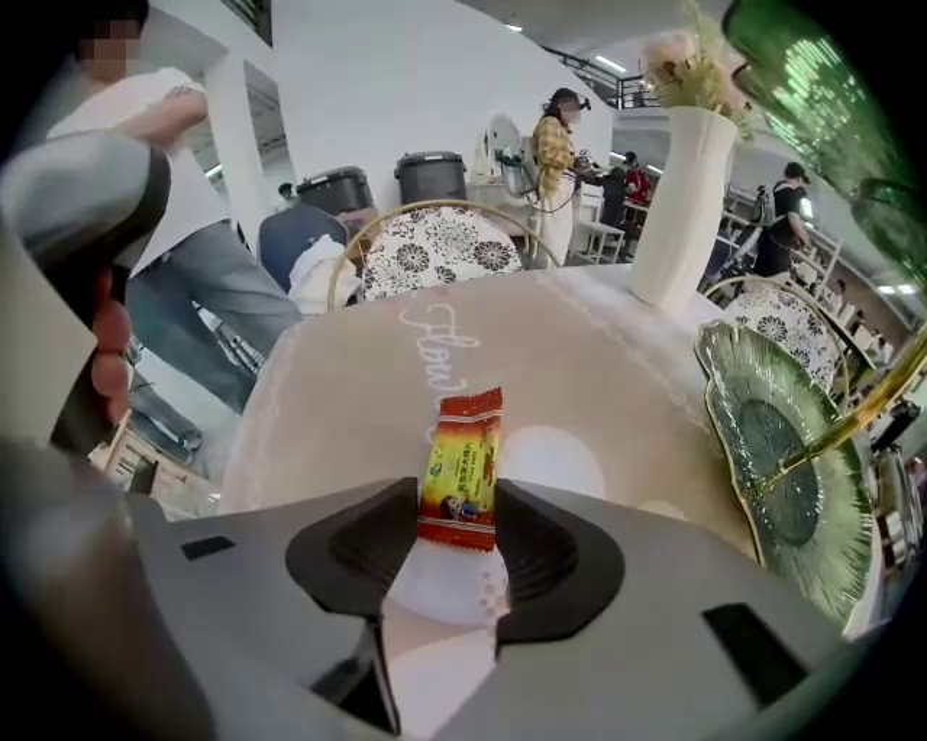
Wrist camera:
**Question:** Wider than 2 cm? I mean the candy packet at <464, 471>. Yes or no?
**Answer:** Yes

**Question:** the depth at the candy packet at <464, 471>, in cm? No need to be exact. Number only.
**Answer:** 10

